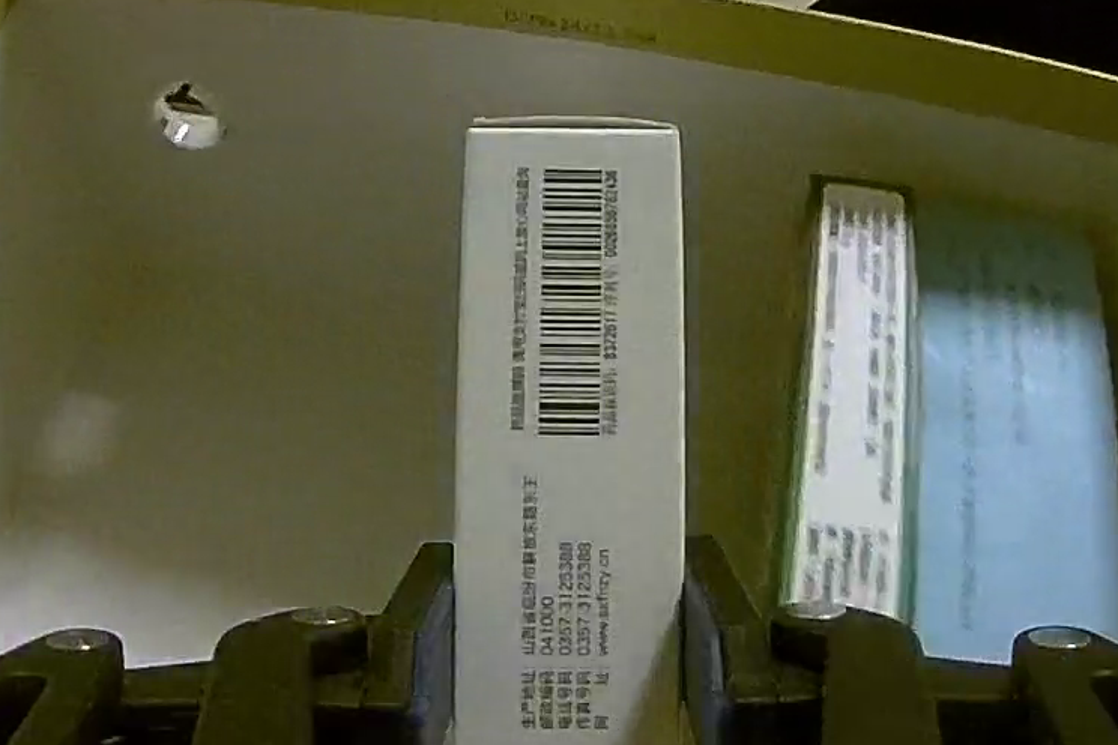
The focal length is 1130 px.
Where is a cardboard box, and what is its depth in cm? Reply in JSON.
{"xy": [570, 281], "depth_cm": 12.6}
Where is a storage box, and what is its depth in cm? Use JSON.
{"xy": [60, 349], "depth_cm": 23.9}
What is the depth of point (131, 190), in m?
0.238
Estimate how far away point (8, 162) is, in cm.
20.3
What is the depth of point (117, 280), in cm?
25.4
